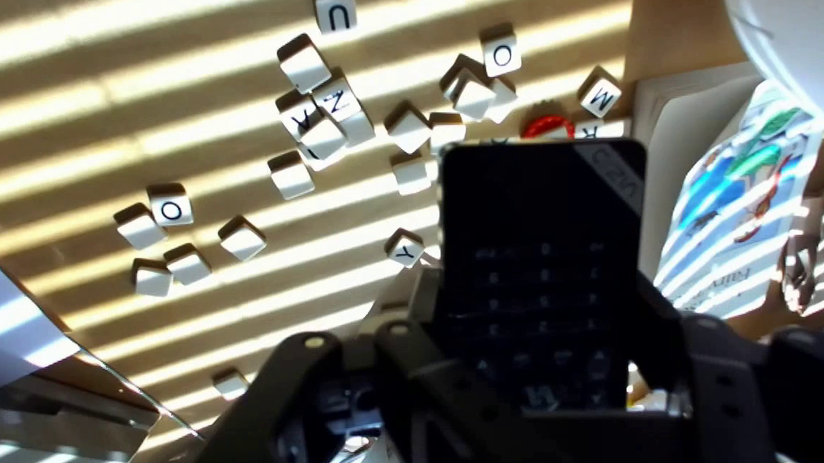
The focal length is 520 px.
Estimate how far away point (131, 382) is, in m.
0.36
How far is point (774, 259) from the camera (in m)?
0.40
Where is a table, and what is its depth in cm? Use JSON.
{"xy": [81, 135], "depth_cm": 26.2}
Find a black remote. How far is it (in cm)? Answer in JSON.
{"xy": [540, 199], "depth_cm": 13.9}
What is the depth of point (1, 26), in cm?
23.0
